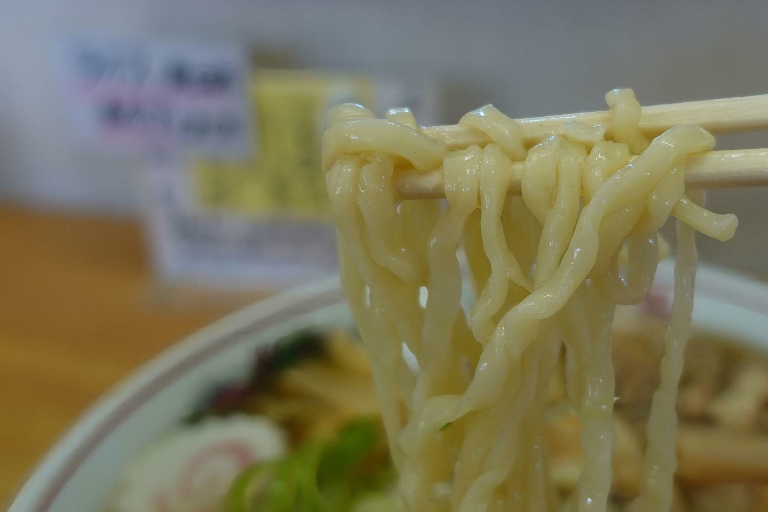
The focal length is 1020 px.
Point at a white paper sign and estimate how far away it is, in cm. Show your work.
Position in the image: (262, 188)
Endpoints: (164, 280), (390, 80)
Size in the image = sqrt((390 - 164)**2 + (280 - 80)**2) = 302 px
Real size ~ 20.0 cm
Depth = focal length * real size / size in the image = 1020 * 20.0 / 302 = 67.5 cm
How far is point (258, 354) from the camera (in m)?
0.562
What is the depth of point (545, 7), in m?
0.624
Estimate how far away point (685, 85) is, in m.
0.630
